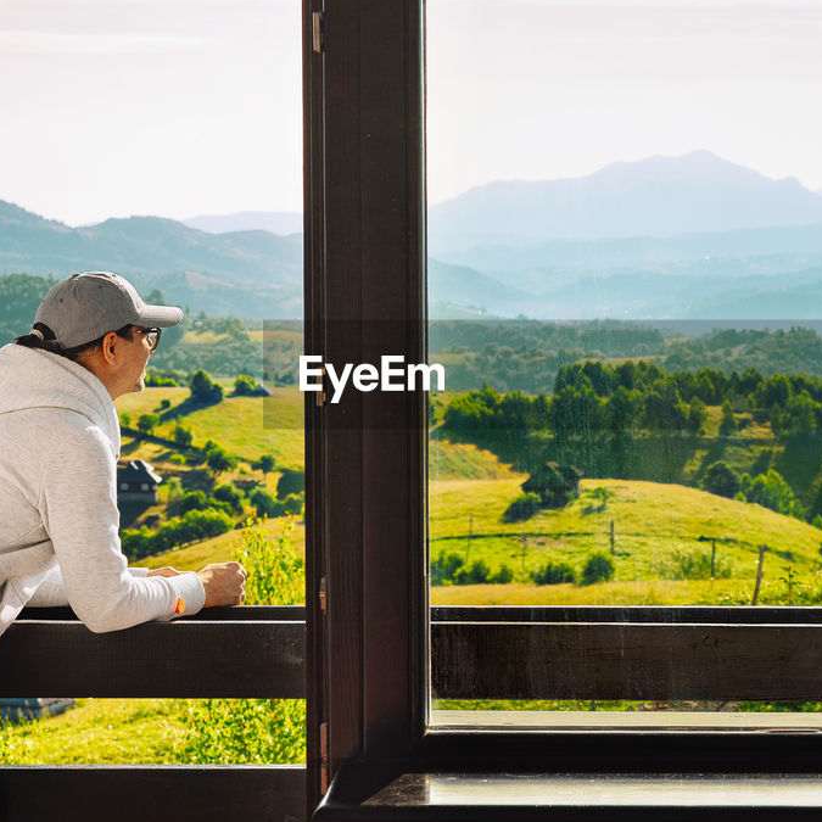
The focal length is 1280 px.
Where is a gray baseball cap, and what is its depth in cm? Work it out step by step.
Position in the image: (96, 308)
Endpoints: (38, 311), (180, 308)
Apparent size = √((180 − 38)² + (311 − 308)²) = 142 px
Real size ≈ 27.7 cm
Depth = focal length × real size / apparent size = 1280 × 27.7 / 142 = 249.7 cm
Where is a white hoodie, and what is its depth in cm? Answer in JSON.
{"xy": [5, 521], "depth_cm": 232.7}
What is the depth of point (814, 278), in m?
2.47
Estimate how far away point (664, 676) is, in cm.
221.2
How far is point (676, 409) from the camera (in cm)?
229.7
